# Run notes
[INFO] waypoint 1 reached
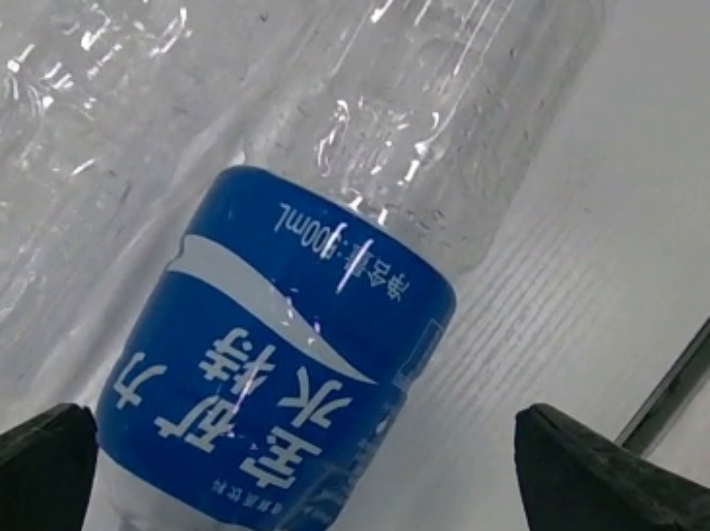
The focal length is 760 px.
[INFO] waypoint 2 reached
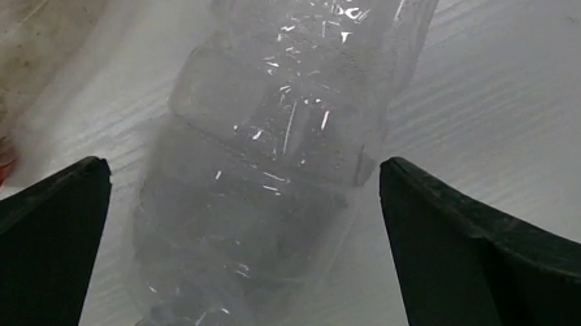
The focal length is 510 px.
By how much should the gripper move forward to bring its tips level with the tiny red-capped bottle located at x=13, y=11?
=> around 1.5 inches
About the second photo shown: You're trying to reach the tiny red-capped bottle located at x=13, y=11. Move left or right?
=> left
